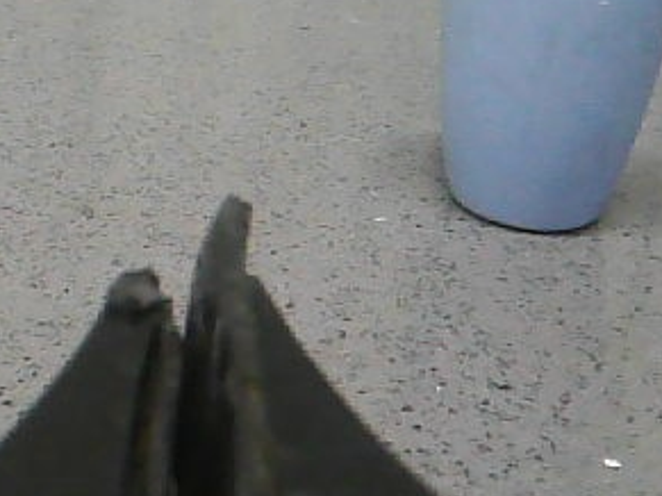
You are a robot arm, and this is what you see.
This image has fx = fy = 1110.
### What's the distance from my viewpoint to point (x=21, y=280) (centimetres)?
33.2 cm

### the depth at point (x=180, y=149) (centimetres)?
43.7 cm

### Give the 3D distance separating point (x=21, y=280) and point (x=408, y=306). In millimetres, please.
116 mm

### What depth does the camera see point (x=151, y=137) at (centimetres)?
44.7 cm

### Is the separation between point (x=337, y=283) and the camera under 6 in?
no

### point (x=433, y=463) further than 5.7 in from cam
yes

